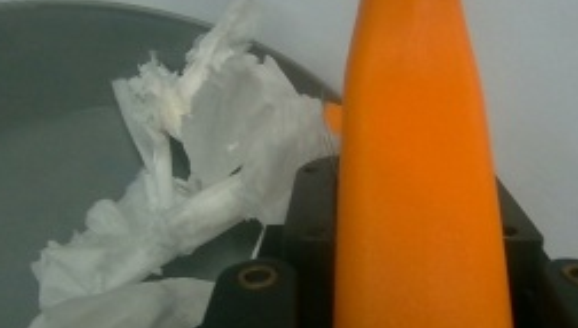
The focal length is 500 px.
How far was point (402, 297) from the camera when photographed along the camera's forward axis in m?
0.067

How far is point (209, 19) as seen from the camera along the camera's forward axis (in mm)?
187

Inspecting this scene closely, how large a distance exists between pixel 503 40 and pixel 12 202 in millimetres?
168

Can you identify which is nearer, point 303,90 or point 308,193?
point 308,193

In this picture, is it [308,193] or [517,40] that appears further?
[517,40]

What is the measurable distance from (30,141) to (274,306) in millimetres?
137

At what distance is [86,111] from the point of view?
0.578 feet

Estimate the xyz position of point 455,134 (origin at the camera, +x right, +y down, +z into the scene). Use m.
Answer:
(0.026, -0.005, 0.076)

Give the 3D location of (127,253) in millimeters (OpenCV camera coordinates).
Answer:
(-41, 23, 132)

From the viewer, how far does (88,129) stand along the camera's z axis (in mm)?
172

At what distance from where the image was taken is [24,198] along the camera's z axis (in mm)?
164

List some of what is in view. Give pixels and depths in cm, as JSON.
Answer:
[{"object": "orange brush handle", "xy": [416, 125], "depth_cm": 7.7}, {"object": "scraps", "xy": [193, 170], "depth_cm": 14.7}]

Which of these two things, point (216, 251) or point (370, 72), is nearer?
point (370, 72)

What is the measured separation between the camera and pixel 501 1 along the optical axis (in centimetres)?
17.3

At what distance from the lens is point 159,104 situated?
156 millimetres

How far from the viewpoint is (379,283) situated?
0.068m

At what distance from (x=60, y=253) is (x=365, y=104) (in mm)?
91

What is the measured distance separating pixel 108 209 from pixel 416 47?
9.9 cm
